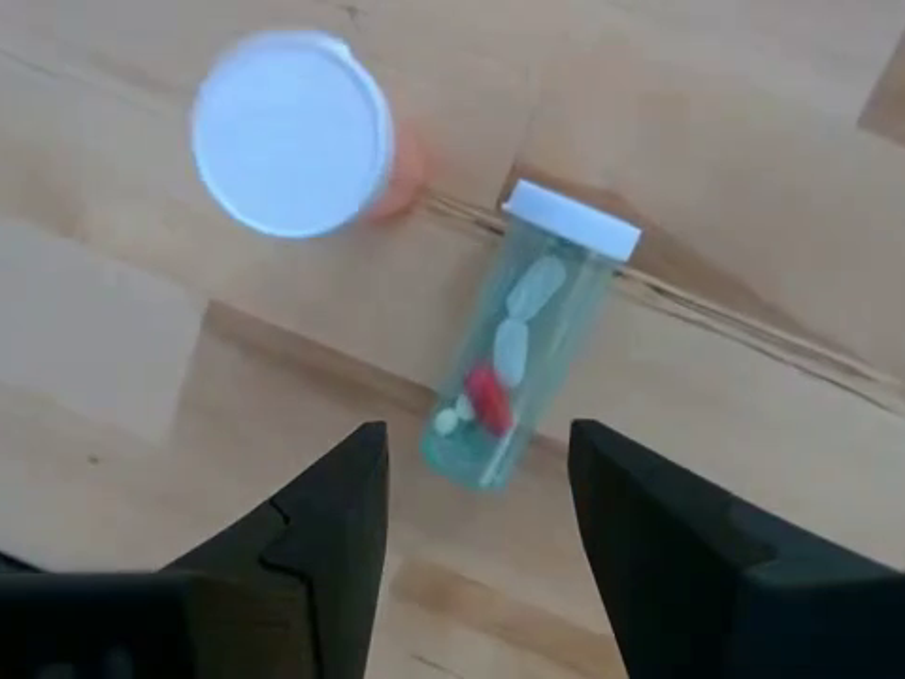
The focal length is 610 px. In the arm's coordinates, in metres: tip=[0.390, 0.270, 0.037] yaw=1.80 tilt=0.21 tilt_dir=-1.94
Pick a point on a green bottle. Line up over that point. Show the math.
Green bottle: at (517, 359)
Where the gripper would land: (502, 380)
Gap right in the picture ≈ 0.003 m
Gap up in the picture ≈ 0.005 m
Picture right, in the arm's axes = (cos(yaw), sin(yaw)) = (cos(1.80), sin(1.80)) = (-0.227, 0.974)
Picture up, in the arm's axes = (-sin(yaw), cos(yaw)) = (-0.974, -0.227)
Move = gap right × picture right + gap up × picture up = 0.003 × (-0.227, 0.974) + 0.005 × (-0.974, -0.227) = (-0.006, 0.002) m
Goal = tip + move = (0.390, 0.270) + (-0.006, 0.002) = (0.384, 0.272) m
Length of the move = √((-0.006)² + 0.002²) = 0.006 m
Lined up before moving (within 0.02 m)? 0.006 < 0.02, so yes
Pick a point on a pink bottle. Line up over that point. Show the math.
Pink bottle: at (302, 136)
Where the gripper would land: (502, 380)
Gap right in the picture ≈ -0.023 m
Gap up in the picture ≈ 0.051 m
Picture right, in the arm's axes = (cos(yaw), sin(yaw)) = (cos(1.80), sin(1.80)) = (-0.227, 0.974)
Picture up, in the arm's axes = (-sin(yaw), cos(yaw)) = (-0.974, -0.227)
Move = gap right × picture right + gap up × picture up = -0.023 × (-0.227, 0.974) + 0.051 × (-0.974, -0.227) = (-0.044, -0.034) m
Goal = tip + move = (0.390, 0.270) + (-0.044, -0.034) = (0.346, 0.236) m
Length of the move = √((-0.044)² + (-0.034)²) = 0.056 m
Lined up before moving (within 0.02 m)? 0.056 ≥ 0.02, so no
